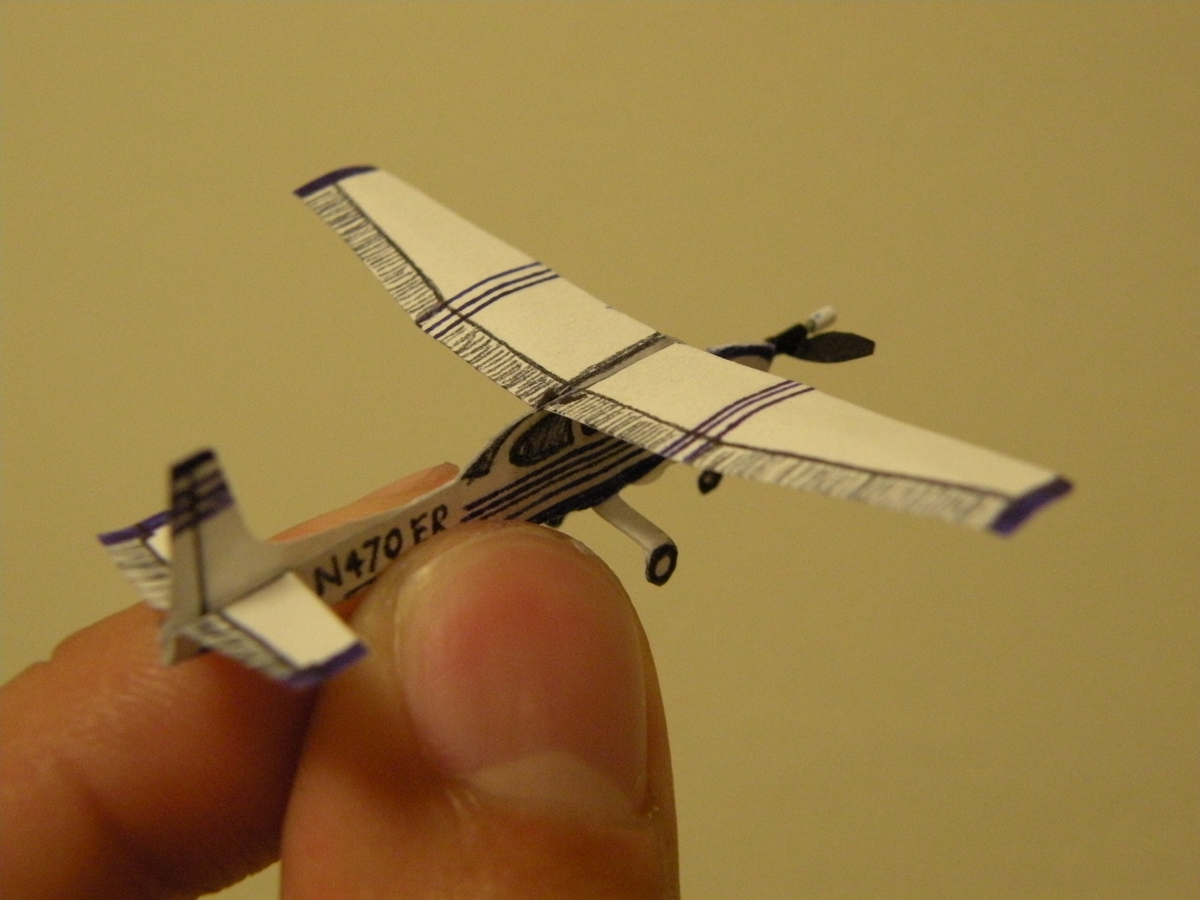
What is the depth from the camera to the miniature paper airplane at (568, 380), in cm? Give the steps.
Opposite edges: (304, 185), (1050, 503)
Physical span across the line of sight: about 5.6 cm
Apparent span = sqrt((1050 - 304)^2 + (503 - 185)^2) = 811 px
Focal length: about 1450 px
Distance from the camera = focal length * physical span / apparent span = 1450 * 5.6 / 811 = 10.0 cm
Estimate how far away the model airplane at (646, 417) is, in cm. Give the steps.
Opposite edges: (297, 191), (1031, 516)
Physical span across the line of sight: about 5.6 cm
Apparent span = sqrt((1031 - 297)^2 + (516 - 191)^2) = 803 px
Distance from the camera = focal length * physical span / apparent span = 1450 * 5.6 / 803 = 10.1 cm
